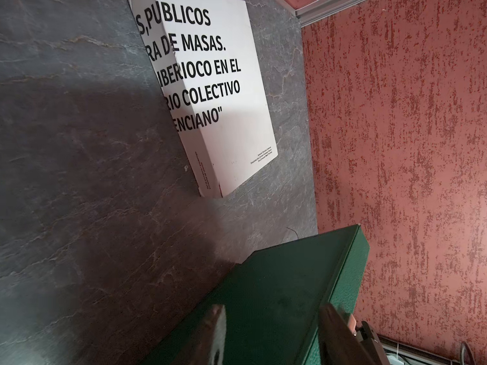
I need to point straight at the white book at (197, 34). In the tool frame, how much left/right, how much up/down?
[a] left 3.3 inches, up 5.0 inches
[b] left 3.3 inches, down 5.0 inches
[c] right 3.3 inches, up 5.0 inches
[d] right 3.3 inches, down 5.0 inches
[a] left 3.3 inches, up 5.0 inches
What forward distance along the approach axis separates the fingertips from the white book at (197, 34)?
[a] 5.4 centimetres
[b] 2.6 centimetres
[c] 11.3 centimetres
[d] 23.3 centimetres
[d] 23.3 centimetres
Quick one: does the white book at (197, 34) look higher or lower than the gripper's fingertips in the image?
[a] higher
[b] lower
[a] higher
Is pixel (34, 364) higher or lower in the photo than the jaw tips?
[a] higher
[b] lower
[b] lower
